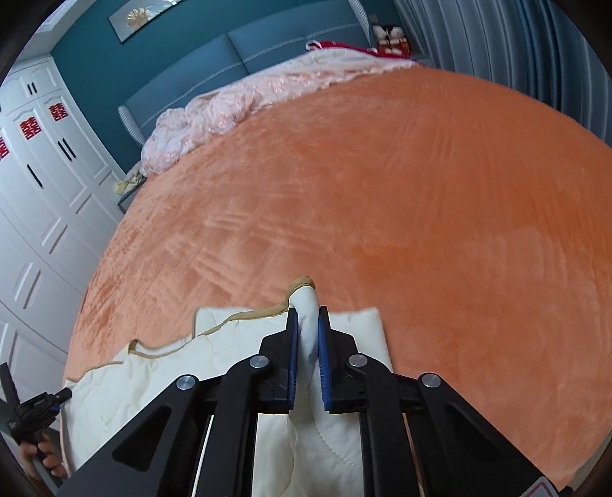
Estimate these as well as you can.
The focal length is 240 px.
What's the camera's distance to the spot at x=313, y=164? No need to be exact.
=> It's about 44 cm away.
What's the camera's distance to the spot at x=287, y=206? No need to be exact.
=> It's about 37 cm away.
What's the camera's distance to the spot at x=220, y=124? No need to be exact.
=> It's about 102 cm away.
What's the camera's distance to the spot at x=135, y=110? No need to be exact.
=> It's about 117 cm away.
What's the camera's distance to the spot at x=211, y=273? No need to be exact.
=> It's about 34 cm away.
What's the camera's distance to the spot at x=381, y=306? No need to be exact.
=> It's about 21 cm away.
